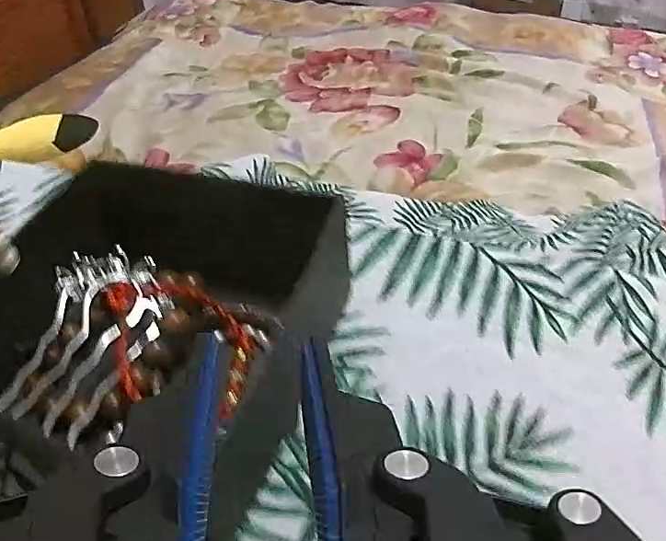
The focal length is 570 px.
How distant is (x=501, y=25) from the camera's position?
3.722 ft

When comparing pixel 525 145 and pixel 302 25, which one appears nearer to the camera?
pixel 525 145

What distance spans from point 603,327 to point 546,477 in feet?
0.251

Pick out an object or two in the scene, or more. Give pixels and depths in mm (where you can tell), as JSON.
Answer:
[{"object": "black jewelry box", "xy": [310, 258]}, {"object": "red-brown beaded bracelet", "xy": [190, 320]}, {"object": "palm-leaf cloth", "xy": [584, 377], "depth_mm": 213}, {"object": "silver hair comb", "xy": [88, 340], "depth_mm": 215}]

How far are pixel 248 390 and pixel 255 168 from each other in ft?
1.893

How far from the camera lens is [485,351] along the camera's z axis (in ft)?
0.743

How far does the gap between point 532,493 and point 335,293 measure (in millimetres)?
107

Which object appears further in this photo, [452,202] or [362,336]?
[452,202]

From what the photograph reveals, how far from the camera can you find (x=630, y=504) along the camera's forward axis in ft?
0.566

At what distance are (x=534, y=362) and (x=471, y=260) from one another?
0.062 meters

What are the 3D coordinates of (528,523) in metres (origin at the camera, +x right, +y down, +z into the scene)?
(0.031, 0.039, 0.077)

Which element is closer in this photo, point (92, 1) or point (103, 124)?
point (103, 124)

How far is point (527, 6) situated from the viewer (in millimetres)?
1514

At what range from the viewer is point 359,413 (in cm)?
9.9

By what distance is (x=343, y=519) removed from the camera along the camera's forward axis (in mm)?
76

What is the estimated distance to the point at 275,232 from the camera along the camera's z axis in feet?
0.750

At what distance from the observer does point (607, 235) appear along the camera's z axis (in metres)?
0.490

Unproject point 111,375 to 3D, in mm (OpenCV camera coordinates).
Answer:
(-83, 42, 203)
